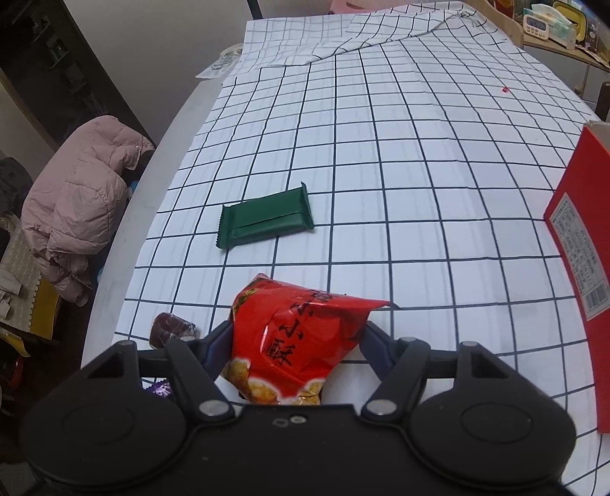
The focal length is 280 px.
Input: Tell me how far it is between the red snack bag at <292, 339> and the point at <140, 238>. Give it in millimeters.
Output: Approximately 275mm
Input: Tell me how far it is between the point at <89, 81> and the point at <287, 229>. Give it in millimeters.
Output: Approximately 2783mm
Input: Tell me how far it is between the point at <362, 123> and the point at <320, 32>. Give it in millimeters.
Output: Approximately 449mm
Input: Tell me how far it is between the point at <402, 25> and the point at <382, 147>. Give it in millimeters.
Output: Approximately 497mm
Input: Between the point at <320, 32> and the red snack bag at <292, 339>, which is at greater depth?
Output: The point at <320, 32>
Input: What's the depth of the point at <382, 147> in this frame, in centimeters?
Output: Approximately 28.1cm
